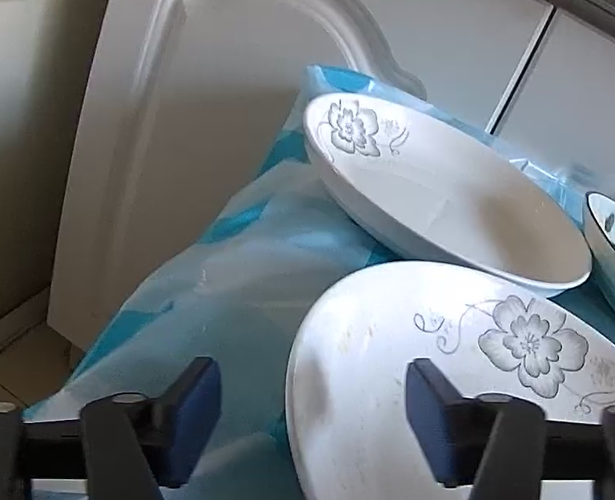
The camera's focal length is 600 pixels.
Question: Looking at this photo, what's the depth of the spot at pixel x=331, y=54? (Unit: centimetres) Leave out the unit.
Answer: 52.4

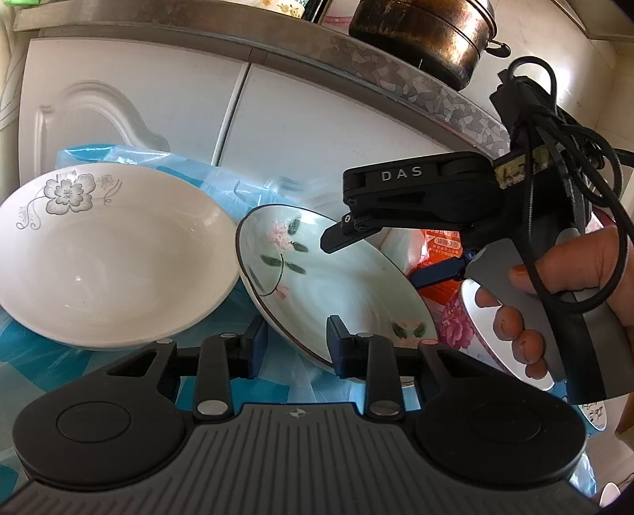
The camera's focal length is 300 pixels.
Question: Looking at this photo, what's the depth of the spot at pixel x=256, y=88? (Unit: centimetres) Leave out the unit.
Answer: 29.7

